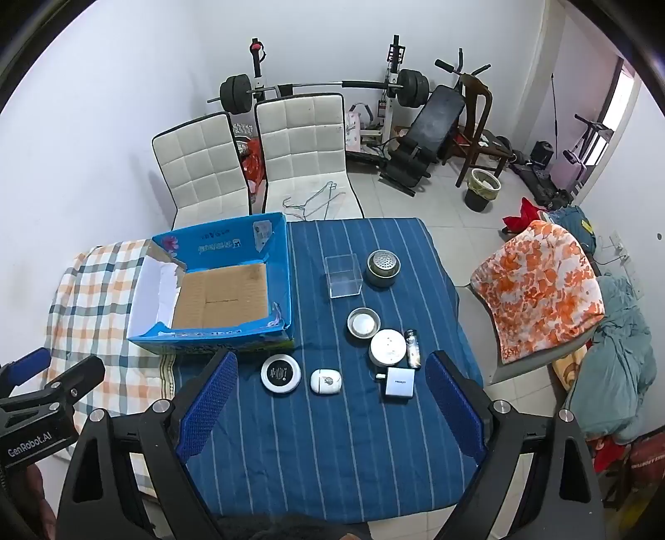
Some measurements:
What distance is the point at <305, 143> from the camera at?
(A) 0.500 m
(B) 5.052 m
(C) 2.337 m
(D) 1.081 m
D

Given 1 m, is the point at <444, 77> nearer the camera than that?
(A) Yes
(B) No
B

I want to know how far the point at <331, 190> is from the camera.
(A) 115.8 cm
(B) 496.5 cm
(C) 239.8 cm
A

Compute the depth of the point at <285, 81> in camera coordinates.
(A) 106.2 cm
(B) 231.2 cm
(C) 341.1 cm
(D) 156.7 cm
D

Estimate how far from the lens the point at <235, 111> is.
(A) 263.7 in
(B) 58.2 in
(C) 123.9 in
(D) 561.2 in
B

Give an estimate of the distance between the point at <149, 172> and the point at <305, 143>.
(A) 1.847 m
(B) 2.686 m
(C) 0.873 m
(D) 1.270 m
C

